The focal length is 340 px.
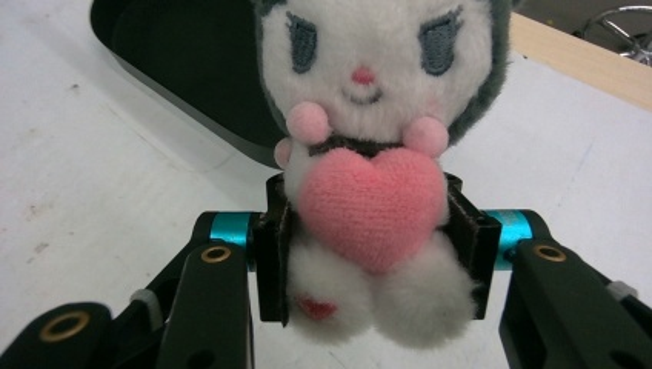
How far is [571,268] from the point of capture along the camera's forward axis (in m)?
0.06

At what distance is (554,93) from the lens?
0.25 m

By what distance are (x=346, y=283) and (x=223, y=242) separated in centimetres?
2.9

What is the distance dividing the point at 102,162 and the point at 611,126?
1.238 ft

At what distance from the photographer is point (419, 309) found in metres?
0.07

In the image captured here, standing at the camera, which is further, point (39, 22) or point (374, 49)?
point (39, 22)

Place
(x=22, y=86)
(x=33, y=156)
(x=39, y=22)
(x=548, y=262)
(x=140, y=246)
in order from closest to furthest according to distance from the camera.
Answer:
1. (x=548, y=262)
2. (x=140, y=246)
3. (x=33, y=156)
4. (x=22, y=86)
5. (x=39, y=22)

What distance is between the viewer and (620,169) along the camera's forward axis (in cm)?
22.3

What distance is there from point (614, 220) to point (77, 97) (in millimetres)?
413

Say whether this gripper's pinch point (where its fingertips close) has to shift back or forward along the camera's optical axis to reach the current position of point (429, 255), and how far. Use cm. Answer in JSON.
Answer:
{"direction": "back", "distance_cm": 3.3}

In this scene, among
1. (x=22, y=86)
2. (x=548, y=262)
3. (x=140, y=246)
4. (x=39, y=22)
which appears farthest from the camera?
(x=39, y=22)

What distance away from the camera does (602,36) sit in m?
1.05

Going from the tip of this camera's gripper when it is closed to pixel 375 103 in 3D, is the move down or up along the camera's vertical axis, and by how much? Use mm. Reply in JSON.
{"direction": "up", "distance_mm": 25}

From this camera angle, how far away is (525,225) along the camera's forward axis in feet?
0.26

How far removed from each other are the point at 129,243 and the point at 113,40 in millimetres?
199

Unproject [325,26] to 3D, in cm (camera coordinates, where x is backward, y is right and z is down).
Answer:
(-7.2, 0.0, -3.4)

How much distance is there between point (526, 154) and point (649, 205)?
0.08 metres

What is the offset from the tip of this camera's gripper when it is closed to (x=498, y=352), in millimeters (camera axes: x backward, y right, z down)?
(-70, 87, 87)

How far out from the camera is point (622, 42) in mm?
1033

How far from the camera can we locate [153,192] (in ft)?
0.79

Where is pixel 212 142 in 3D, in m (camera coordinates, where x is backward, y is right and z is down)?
(-0.255, -0.086, -0.032)

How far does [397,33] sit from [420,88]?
0.042 feet

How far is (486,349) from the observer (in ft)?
0.60

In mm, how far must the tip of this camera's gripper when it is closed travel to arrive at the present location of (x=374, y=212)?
41

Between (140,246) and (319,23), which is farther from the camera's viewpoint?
(140,246)

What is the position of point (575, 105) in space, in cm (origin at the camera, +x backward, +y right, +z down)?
(-24.7, 18.6, -5.9)
